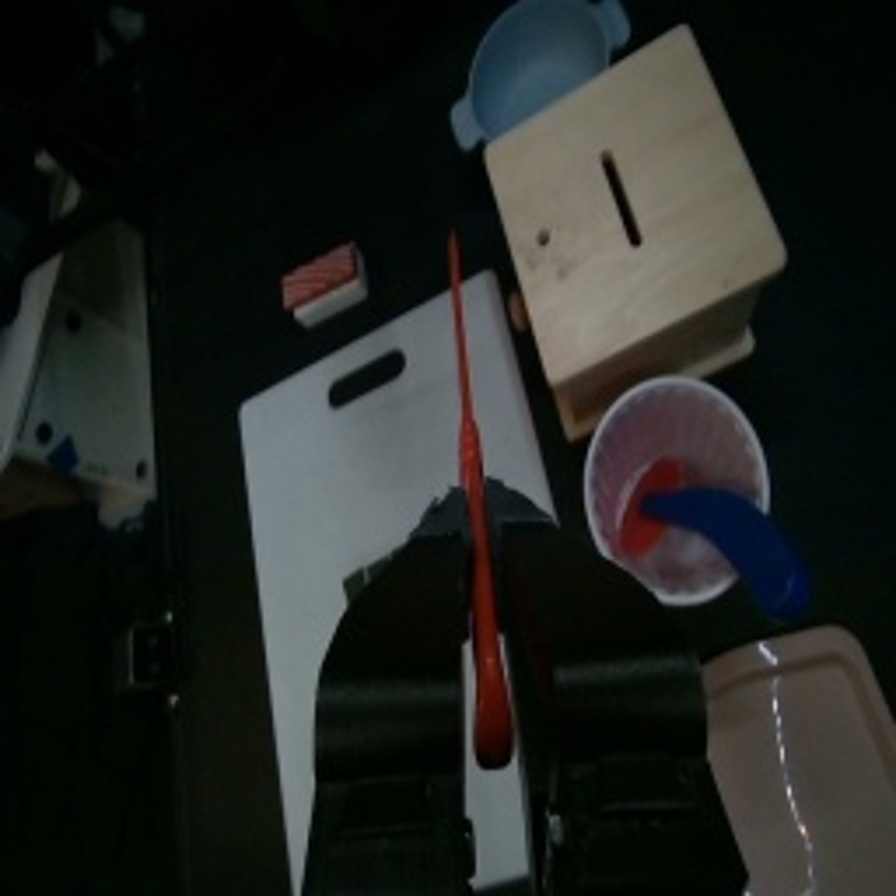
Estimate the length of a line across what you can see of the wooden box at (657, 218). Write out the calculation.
Actual span: about 16.4 cm
Opposite edges: (518, 279), (752, 178)
Apparent span = sqrt((752 - 518)^2 + (279 - 178)^2) = 255 px
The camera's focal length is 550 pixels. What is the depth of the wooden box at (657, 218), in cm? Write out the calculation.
Distance = focal length * actual span / apparent span = 550 * 16.4 / 255 = 35.4 cm
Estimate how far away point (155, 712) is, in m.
0.48
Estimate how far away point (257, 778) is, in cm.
44.4
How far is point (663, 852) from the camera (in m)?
0.07
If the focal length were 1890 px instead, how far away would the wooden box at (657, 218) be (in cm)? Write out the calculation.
Distance = focal length * actual span / apparent span = 1890 * 16.4 / 255 = 121.6 cm
